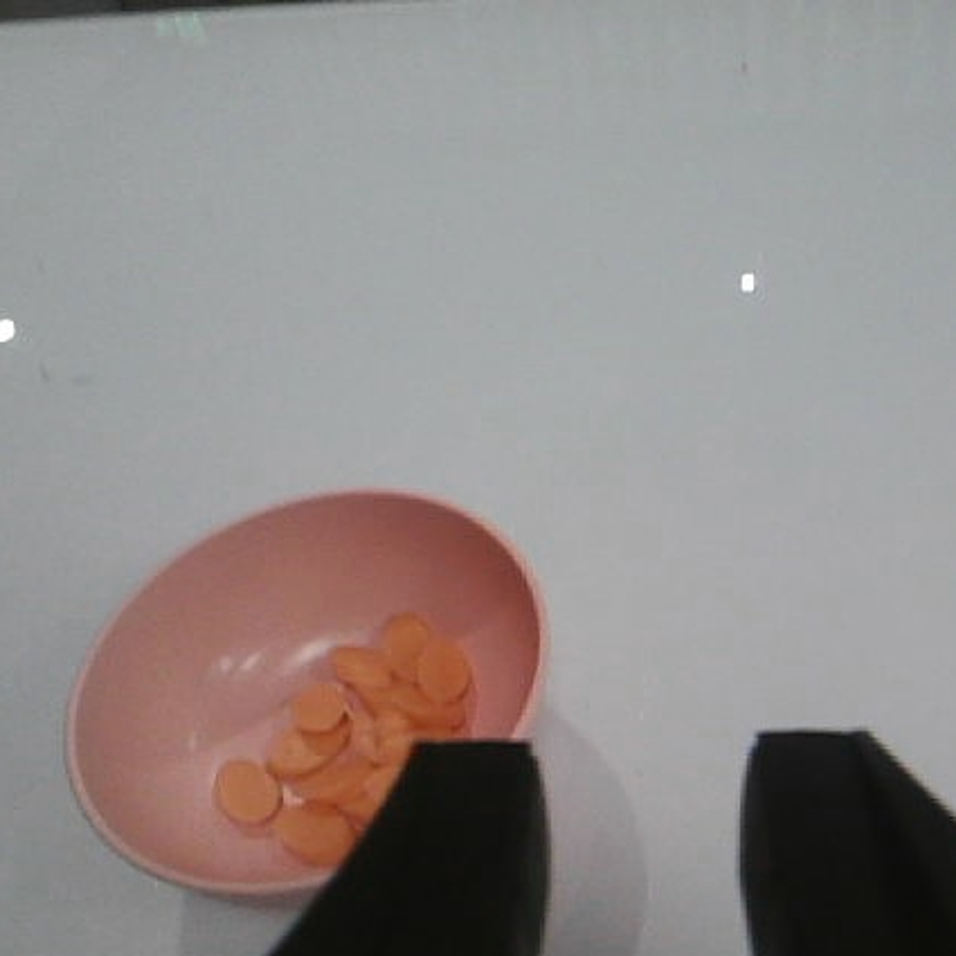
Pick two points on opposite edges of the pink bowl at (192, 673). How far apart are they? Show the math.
Real size: about 13.3 cm
Edge pixels: (97, 827), (502, 539)
Size in pixels = sqrt((502 - 97)^2 + (827 - 539)^2) = 497 px
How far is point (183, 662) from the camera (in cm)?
34.6
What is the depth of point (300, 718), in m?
0.35
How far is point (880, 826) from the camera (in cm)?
9.7
